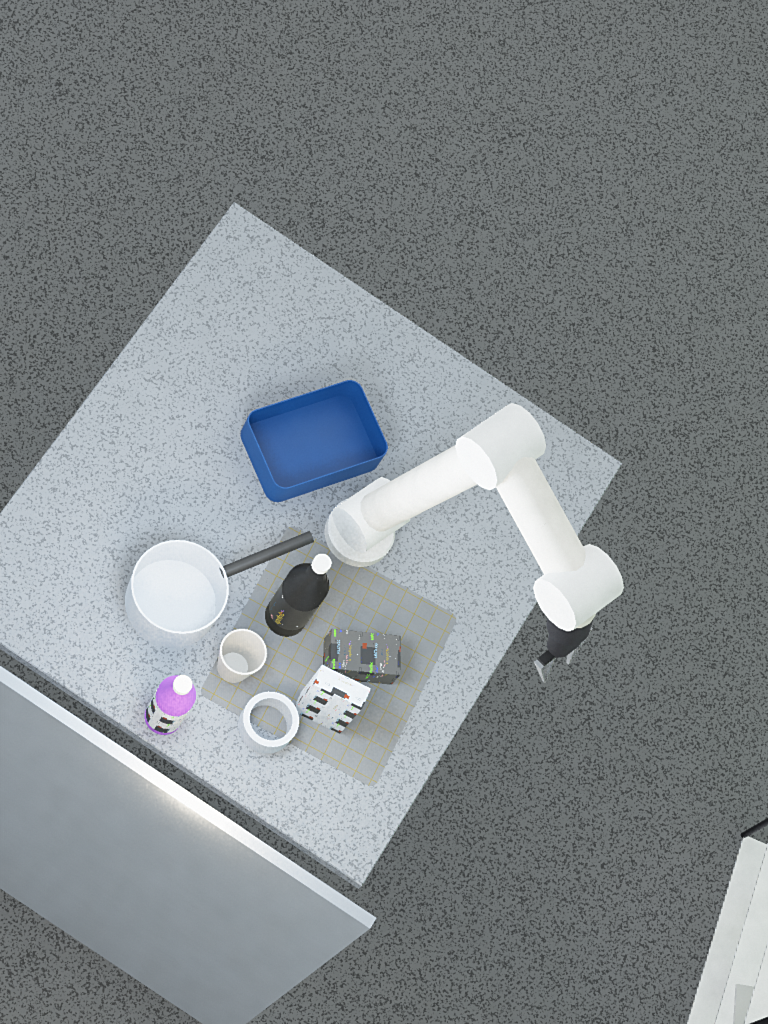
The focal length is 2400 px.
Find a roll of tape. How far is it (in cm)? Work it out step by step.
Location: (283, 708)
Edges: (246, 744), (290, 700)
Span in the image = √((290 − 246)² + (744 − 700)²) = 62 px
True span ≈ 10.7 cm
Distance = focal length × true span ÷ span in the image = 2400 × 10.7 ÷ 62 = 414.2 cm
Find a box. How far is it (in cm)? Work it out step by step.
Location: (331, 699)
Edges: (305, 686), (357, 712)
Span in the image = √((357 − 305)² + (712 − 686)²) = 58 px
True span ≈ 10.1 cm
Distance = focal length × true span ÷ span in the image = 2400 × 10.1 ÷ 58 = 417.9 cm
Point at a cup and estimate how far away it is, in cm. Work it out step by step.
Location: (240, 655)
Edges: (217, 669), (261, 639)
Span in the image = √((261 − 217)² + (669 − 639)²) = 53 px
True span ≈ 9.2 cm
Distance = focal length × true span ÷ span in the image = 2400 × 9.2 ÷ 53 = 416.6 cm
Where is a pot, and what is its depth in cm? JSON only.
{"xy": [187, 589], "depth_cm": 424.9}
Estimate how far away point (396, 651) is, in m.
4.242
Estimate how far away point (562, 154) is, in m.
5.782
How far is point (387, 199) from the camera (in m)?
5.621
